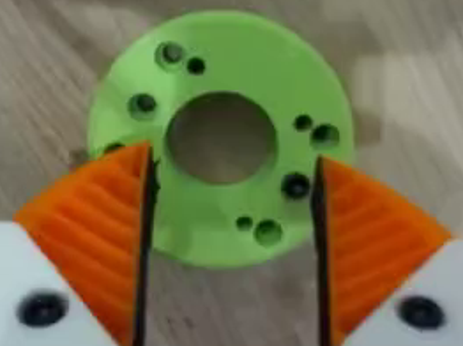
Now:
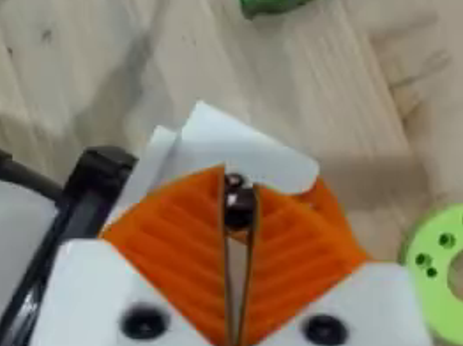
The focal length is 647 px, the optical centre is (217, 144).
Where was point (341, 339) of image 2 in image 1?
on the gripper
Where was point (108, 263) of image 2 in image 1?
on the gripper
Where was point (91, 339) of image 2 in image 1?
on the gripper
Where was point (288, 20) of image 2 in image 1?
out of view
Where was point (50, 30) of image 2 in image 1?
out of view
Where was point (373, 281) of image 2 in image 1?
on the gripper
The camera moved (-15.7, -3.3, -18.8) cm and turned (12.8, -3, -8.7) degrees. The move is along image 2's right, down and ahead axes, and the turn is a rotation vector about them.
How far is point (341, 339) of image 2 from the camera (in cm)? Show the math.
In image 1: it moves with the camera, so can't triangulate
Depth by eye ≈ 13.0 cm
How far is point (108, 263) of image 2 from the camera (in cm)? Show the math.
In image 1: it moves with the camera, so can't triangulate
Depth by eye ≈ 14.7 cm
